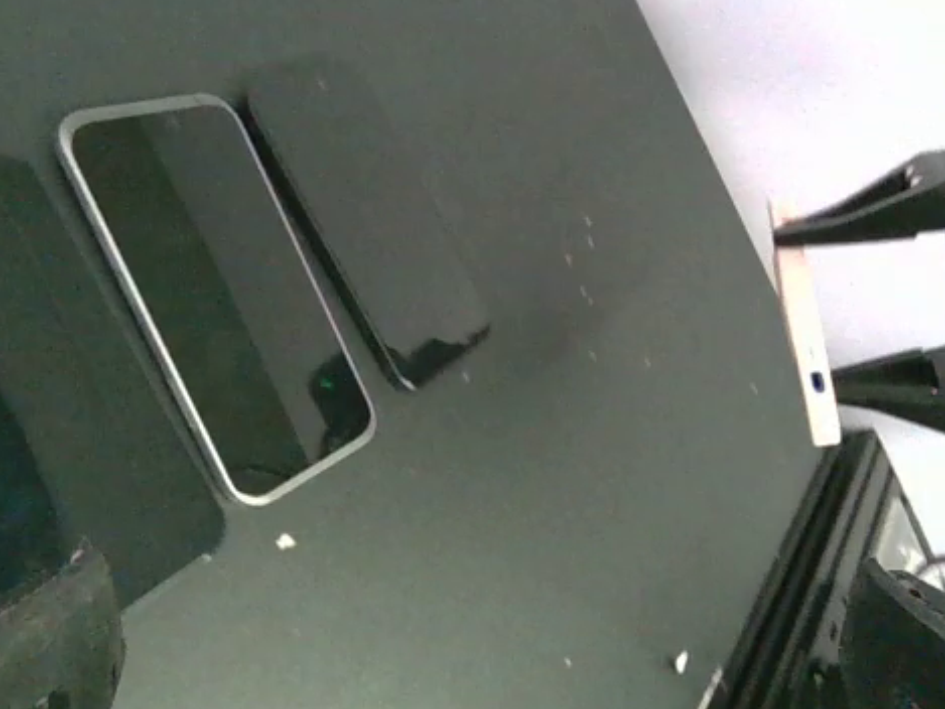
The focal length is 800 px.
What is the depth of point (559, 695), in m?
0.36
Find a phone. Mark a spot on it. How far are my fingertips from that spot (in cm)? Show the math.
Where the fingertips would meet: pixel (483, 609), depth ≈ 9.6 cm
Phone: pixel (190, 228), depth ≈ 28.9 cm
Forward = object depth − fingertip depth = 28.9 − 9.6 = 19.3 cm
Right of the fingertips ≈ -10.6 cm
Down from the fingertips ≈ -7.2 cm
Total distance = √(forward² + right² + down²) = √(19.3² + (-10.6)² + (-7.2)²) = 23.2 cm
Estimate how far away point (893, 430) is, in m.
0.73
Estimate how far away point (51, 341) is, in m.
0.24
